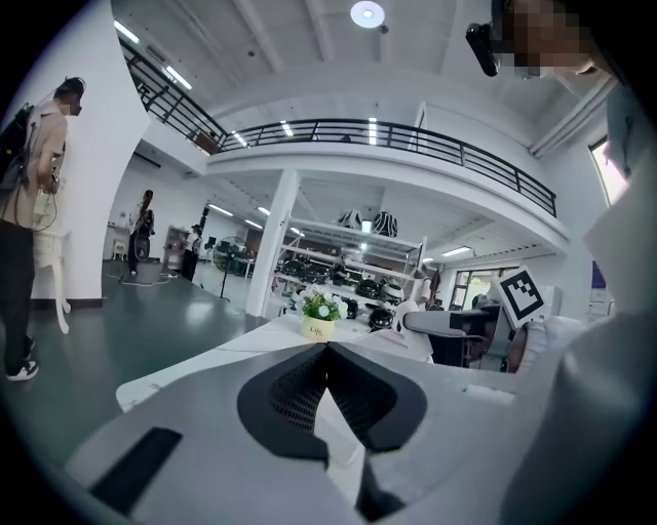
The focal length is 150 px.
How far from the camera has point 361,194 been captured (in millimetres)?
2975

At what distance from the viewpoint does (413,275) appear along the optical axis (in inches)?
71.68

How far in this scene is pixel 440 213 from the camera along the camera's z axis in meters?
2.573

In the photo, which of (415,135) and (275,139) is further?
(275,139)

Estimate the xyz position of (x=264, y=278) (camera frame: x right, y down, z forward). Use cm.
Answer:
(-91.5, 21.8, 212.8)

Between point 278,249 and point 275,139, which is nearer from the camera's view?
point 278,249

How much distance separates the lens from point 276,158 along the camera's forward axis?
2228 millimetres

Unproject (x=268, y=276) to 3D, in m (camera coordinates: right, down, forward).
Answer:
(-0.875, 0.193, 2.189)

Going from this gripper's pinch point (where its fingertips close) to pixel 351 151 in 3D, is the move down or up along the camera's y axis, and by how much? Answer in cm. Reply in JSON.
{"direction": "up", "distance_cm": 161.6}

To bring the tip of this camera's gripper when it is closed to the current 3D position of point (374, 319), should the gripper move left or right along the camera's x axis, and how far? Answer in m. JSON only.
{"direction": "right", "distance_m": 0.610}

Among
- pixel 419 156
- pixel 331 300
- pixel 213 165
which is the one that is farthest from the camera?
pixel 213 165

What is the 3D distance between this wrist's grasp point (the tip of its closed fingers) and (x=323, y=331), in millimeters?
451

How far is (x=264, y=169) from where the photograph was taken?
2.279 metres

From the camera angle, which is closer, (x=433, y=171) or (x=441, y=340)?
(x=441, y=340)

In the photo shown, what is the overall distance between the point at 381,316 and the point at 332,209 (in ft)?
10.396

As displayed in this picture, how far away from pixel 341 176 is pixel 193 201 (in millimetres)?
4429

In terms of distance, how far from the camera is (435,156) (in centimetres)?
195.2

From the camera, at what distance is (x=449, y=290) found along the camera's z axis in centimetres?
511.3

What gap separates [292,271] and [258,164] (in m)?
1.977

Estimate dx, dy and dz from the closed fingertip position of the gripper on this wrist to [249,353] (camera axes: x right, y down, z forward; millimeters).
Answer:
(-212, 182, 237)

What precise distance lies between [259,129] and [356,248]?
3578mm

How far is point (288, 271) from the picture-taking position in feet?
7.268

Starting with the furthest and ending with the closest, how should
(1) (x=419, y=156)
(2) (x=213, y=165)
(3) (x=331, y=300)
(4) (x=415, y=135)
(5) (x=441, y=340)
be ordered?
1. (2) (x=213, y=165)
2. (4) (x=415, y=135)
3. (1) (x=419, y=156)
4. (3) (x=331, y=300)
5. (5) (x=441, y=340)

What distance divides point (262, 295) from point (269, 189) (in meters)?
2.866

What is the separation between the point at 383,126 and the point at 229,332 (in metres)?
3.924

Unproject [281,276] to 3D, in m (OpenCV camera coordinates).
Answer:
(-0.655, 0.186, 2.138)

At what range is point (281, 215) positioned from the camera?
214.8 centimetres
